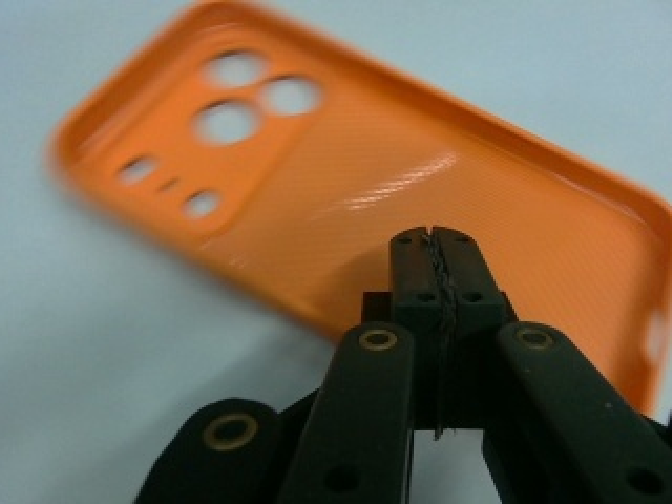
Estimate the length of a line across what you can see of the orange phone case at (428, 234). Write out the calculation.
Actual span ~ 16.6 cm
Endpoints: (108, 82), (666, 347)
Apparent span = sqrt((666 - 108)**2 + (347 - 82)**2) = 618 px
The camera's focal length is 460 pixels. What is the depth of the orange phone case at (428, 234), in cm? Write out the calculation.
Distance = focal length * actual span / apparent span = 460 * 16.6 / 618 = 12.4 cm
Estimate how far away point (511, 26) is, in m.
0.163
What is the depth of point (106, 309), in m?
0.106
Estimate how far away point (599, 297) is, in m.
0.111
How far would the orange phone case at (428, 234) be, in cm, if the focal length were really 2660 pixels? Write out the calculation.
Distance = focal length * actual span / apparent span = 2660 * 16.6 / 618 = 71.4 cm
